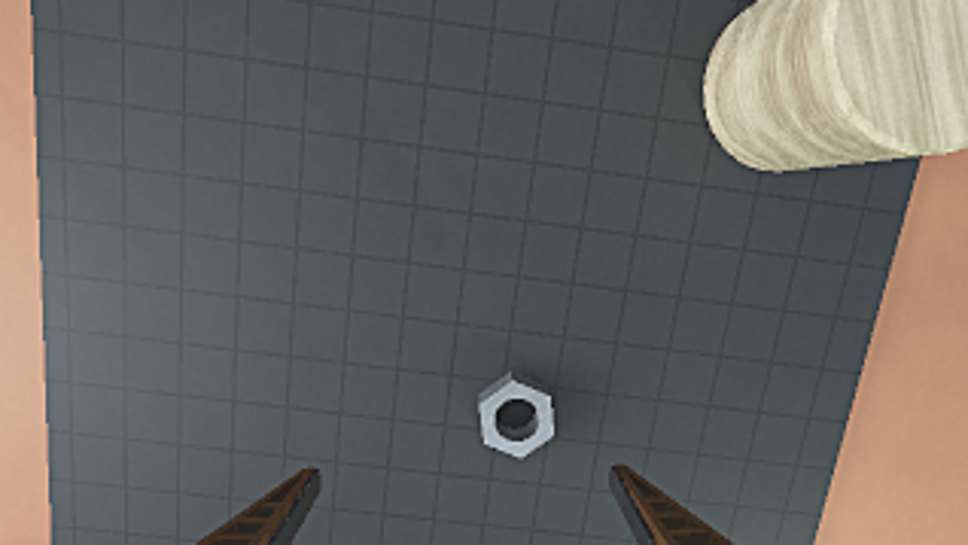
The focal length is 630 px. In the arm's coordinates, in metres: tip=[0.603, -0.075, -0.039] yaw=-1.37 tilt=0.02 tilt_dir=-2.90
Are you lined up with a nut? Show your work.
Nut: at (531, 427)
Where the gripper would land: (467, 417)
Offset right in the image ≈ 0.017 m
Offset up in the image ≈ -0.001 m
Image right, in the arm's axes = (cos(yaw), sin(yaw)) = (cos(-1.37), sin(-1.37)) = (0.199, -0.980)
Image up, in the arm's axes = (-sin(yaw), cos(yaw)) = (0.980, 0.199)
Move = offset right × image right + offset up × image up = 0.017 × (0.199, -0.980) + (-0.001) × (0.980, 0.199) = (0.002, -0.017) m
Target = tip + move = (0.603, -0.075) + (0.002, -0.017) = (0.605, -0.092) m
Length of the move = √(0.002² + (-0.017)²) = 0.017 m
Lined up (within 0.02 m)? 0.017 < 0.02, so yes
